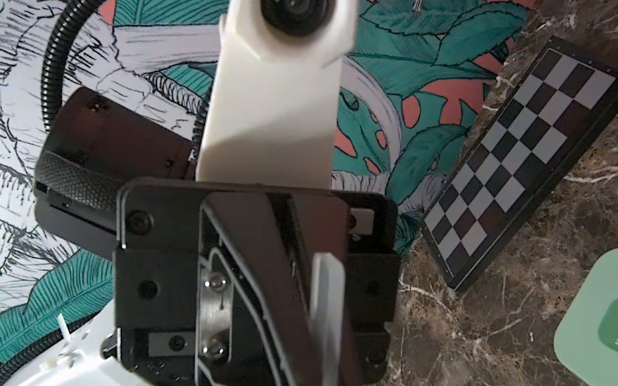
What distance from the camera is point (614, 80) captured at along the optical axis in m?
0.443

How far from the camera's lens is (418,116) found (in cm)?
73.7

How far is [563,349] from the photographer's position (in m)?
0.370

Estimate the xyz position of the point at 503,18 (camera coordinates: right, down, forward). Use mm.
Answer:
(315, -258, 737)

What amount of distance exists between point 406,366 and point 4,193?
59.7 centimetres

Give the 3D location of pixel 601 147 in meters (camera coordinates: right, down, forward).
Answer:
(0.301, -0.042, 0.458)

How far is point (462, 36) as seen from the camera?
0.728 m

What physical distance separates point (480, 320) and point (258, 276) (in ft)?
1.532

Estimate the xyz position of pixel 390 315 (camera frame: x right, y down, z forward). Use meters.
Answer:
(0.033, 0.047, 0.178)

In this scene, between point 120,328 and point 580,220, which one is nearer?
point 120,328

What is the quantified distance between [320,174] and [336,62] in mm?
38

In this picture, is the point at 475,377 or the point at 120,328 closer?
the point at 120,328

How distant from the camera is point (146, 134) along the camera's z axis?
22.0cm

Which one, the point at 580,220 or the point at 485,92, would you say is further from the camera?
the point at 485,92

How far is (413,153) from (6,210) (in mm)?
612

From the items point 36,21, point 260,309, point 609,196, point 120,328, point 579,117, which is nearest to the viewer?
point 260,309

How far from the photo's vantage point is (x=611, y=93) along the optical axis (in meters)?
0.444

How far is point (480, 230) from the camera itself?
0.532 meters

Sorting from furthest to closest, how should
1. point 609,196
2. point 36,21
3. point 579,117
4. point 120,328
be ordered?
1. point 36,21
2. point 579,117
3. point 609,196
4. point 120,328

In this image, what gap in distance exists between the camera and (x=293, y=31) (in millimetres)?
138

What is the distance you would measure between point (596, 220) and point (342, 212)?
39.0 centimetres

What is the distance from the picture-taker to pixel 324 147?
0.163 meters

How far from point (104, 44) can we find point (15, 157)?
18.8 cm
